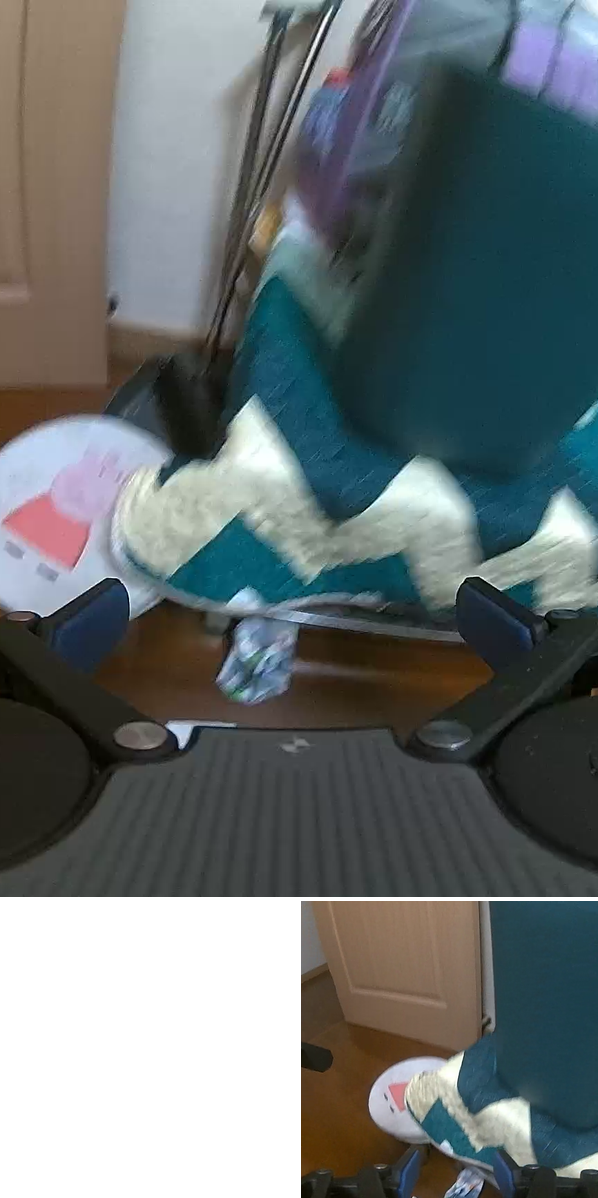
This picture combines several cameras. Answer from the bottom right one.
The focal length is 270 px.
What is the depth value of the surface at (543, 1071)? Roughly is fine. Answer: The surface at (543, 1071) sits about 0.32m away.
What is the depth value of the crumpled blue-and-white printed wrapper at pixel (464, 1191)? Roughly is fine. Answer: The crumpled blue-and-white printed wrapper at pixel (464, 1191) sits about 0.58m away.
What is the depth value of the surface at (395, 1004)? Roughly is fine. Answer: The surface at (395, 1004) sits about 1.11m away.
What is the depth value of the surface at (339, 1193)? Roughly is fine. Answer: The surface at (339, 1193) sits about 0.08m away.
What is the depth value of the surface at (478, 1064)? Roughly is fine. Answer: The surface at (478, 1064) sits about 0.46m away.
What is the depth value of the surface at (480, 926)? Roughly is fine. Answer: The surface at (480, 926) sits about 0.82m away.
